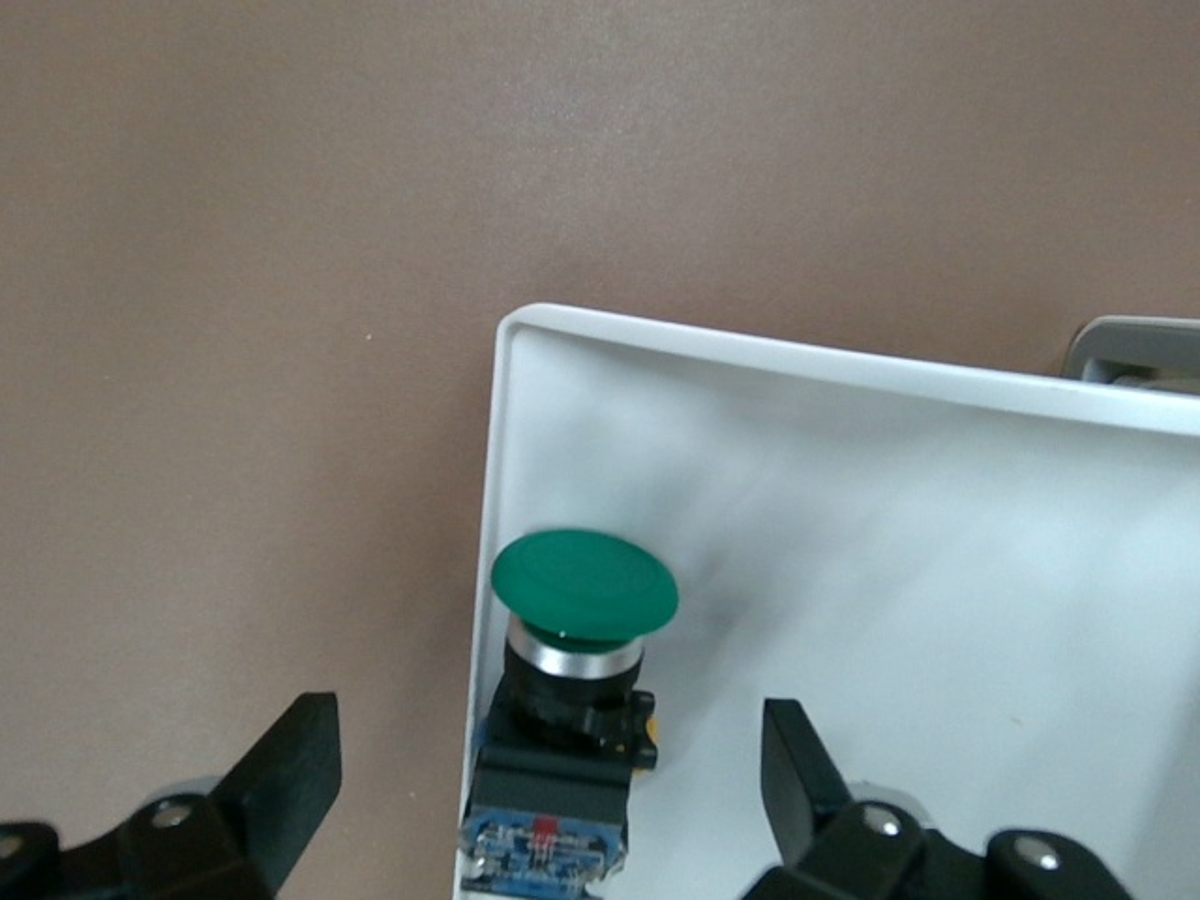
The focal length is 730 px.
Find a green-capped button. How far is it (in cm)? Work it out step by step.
Location: (582, 585)
Opposite edges: (494, 585), (675, 585)
Span in pixels = 675 - 494 = 181 px
Real span ~ 3.8 cm
Depth = focal length * real span / span in pixels = 730 * 3.8 / 181 = 15.3 cm
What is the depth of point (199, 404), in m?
0.24
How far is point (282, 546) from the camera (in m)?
0.25
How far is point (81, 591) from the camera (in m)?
0.26
